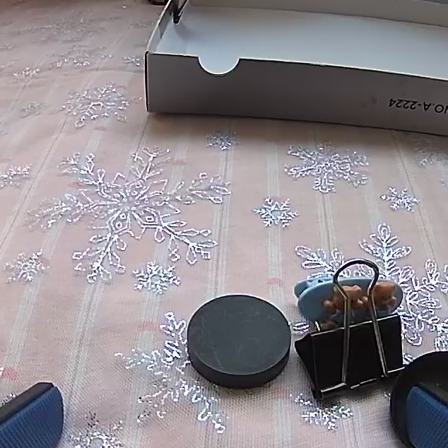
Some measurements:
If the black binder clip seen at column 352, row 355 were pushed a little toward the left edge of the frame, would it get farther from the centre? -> no
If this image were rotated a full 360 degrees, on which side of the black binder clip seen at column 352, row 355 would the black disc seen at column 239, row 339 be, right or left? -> left
